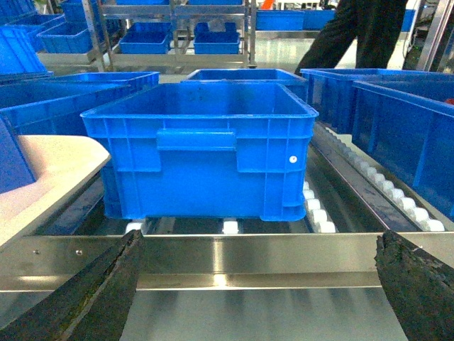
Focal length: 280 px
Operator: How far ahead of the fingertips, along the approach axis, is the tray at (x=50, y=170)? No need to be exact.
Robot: 0.23 metres.
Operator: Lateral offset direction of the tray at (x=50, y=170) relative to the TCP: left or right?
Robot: Left.
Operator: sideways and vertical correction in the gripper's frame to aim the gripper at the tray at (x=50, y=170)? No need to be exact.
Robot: Left: 0.24 metres / down: 0.10 metres.
